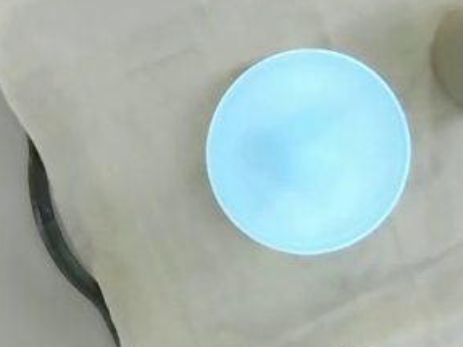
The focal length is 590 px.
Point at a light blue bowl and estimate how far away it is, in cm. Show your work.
Pixel: (308, 139)
Edges: (308, 49), (308, 254)
Apparent size = 254 − 49 = 205 px
Real size ≈ 11.4 cm
Depth = focal length × real size ÷ apparent size = 590 × 11.4 ÷ 205 = 32.8 cm
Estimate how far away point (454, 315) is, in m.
0.371
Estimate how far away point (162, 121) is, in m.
0.368
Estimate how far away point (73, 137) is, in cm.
36.6
